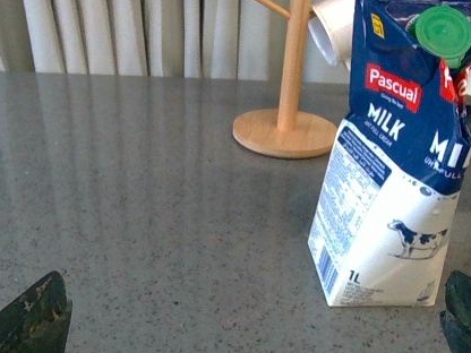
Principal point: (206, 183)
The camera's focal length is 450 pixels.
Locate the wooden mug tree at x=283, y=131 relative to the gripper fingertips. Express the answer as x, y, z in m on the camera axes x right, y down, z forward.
[0.081, -0.082, 0.432]
